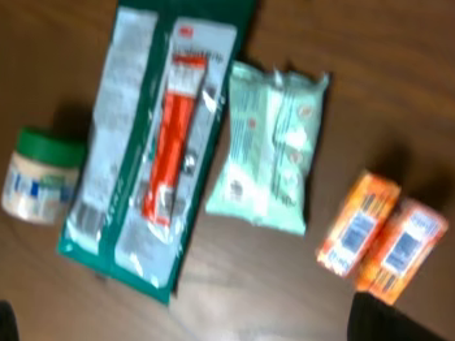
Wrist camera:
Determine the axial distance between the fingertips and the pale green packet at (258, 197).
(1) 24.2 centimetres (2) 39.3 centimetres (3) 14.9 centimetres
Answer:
(1)
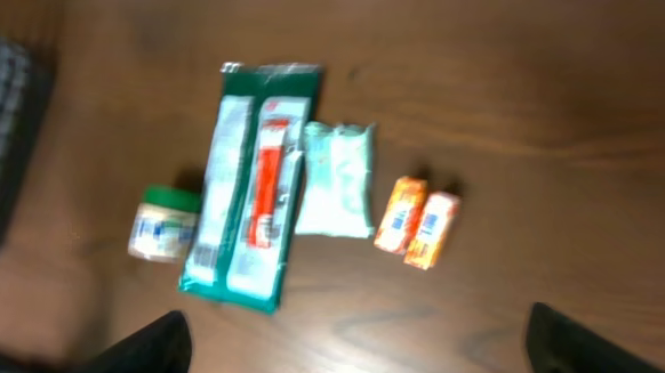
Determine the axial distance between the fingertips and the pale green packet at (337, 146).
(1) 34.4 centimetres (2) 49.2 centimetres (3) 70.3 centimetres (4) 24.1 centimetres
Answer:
(1)
